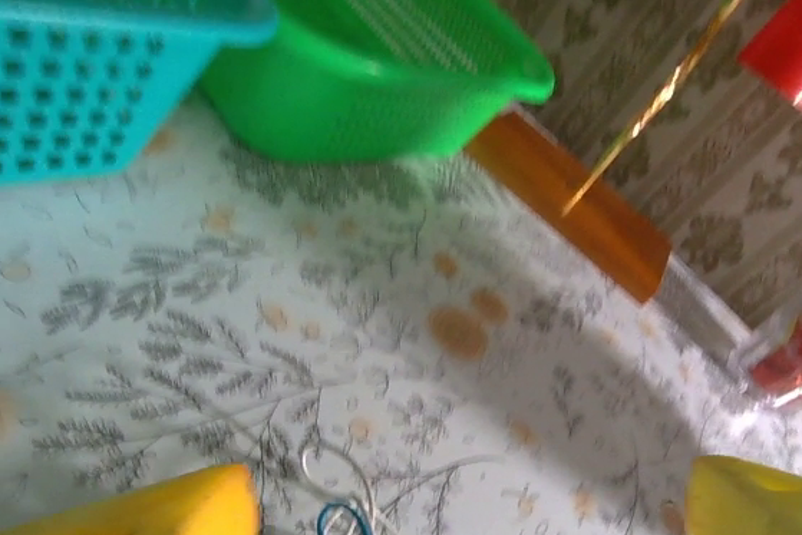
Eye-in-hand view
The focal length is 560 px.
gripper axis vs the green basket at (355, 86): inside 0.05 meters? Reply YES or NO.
NO
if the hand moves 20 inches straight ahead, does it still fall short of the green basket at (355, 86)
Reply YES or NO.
NO
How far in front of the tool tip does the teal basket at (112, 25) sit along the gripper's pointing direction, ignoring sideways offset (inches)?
roughly 5 inches
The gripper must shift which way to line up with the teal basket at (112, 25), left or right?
left
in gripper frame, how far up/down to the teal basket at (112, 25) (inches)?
3 inches up
